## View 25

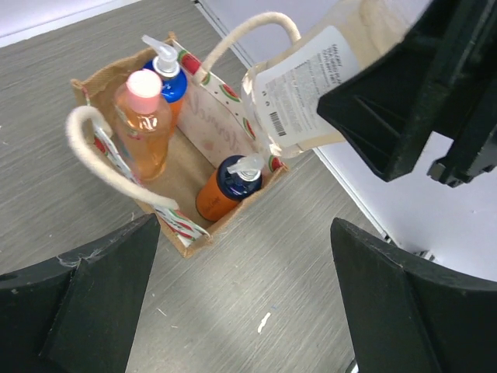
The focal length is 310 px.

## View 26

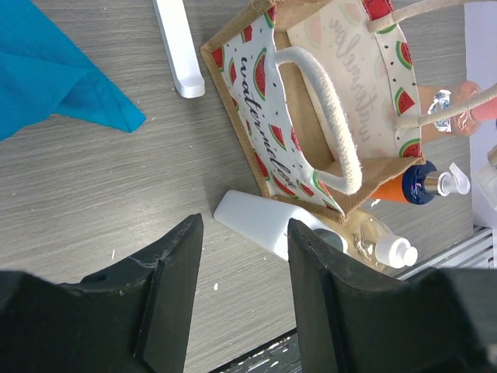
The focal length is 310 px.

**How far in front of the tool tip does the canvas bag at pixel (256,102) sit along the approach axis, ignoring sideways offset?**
About 17.3 centimetres.

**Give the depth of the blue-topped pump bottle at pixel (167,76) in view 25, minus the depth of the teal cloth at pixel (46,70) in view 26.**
4.7 centimetres.

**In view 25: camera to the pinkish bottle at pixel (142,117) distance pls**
About 29.4 centimetres.

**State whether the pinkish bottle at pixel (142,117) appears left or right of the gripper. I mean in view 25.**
Left.

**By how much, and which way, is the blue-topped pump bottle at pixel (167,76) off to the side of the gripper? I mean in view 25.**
Left 8.7 centimetres.

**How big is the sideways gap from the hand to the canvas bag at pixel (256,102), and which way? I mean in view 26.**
Right 0.9 centimetres.

